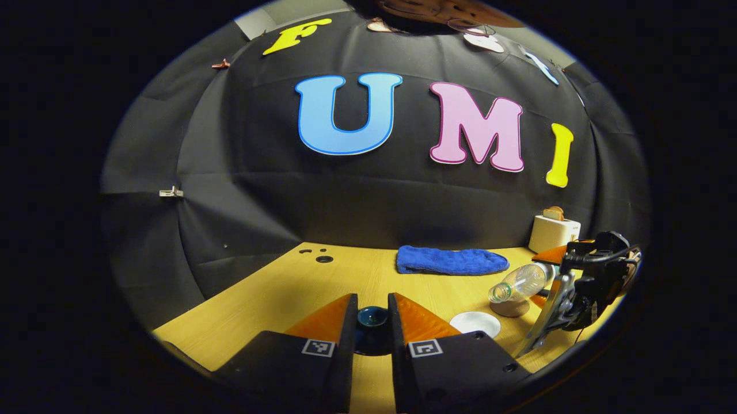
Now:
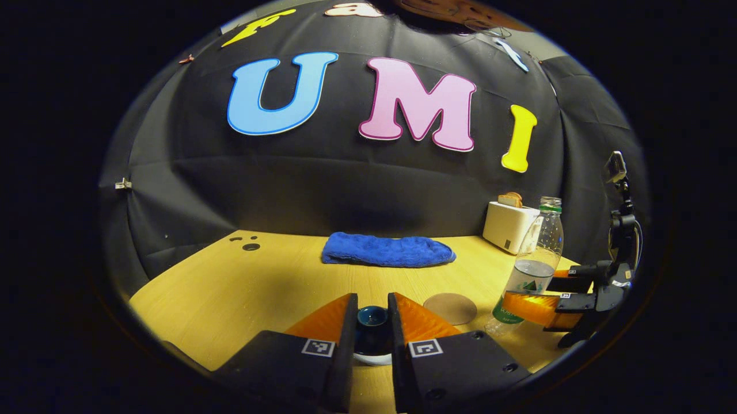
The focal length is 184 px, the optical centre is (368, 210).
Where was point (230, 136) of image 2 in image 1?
[301, 153]
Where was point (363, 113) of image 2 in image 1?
[432, 138]
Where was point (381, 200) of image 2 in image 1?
[447, 217]
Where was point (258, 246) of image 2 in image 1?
[331, 258]
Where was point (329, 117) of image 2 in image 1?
[400, 139]
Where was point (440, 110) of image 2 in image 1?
[495, 134]
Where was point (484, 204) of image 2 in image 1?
[531, 218]
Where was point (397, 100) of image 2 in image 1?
[460, 126]
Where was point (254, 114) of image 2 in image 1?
[329, 134]
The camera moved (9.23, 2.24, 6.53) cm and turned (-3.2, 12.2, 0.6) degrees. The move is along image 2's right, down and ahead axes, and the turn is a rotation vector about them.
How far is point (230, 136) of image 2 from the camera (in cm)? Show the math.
In image 1: (301, 153)
Lens distortion: too large to triangulate
Depth by eye ≈ 37.4 cm
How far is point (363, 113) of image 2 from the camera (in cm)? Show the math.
In image 1: (432, 138)
Lens distortion: too large to triangulate
Depth by eye ≈ 41.7 cm
